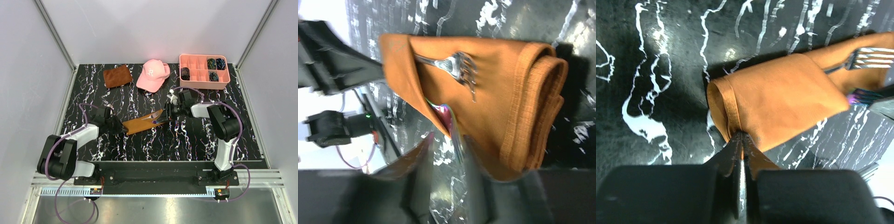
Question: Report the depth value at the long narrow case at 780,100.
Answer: 5.7in

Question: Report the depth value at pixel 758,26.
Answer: 5.1in

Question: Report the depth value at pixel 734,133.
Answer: 5.4in

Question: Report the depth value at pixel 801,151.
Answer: 10.1in

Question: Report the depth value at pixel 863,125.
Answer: 14.7in

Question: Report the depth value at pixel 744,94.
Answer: 5.0in

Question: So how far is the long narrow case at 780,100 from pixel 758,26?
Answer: 2.3in

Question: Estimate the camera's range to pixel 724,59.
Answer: 4.9in

